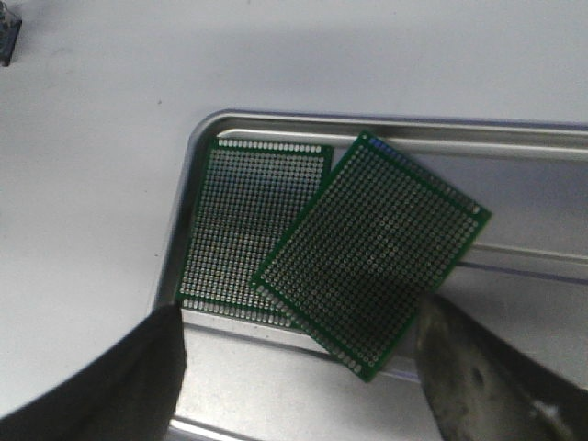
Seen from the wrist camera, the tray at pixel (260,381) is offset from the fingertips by 16 mm to the left.
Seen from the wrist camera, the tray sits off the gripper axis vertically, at 59 mm down.
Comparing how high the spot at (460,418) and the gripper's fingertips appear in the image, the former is lower.
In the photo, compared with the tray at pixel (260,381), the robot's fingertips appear higher.
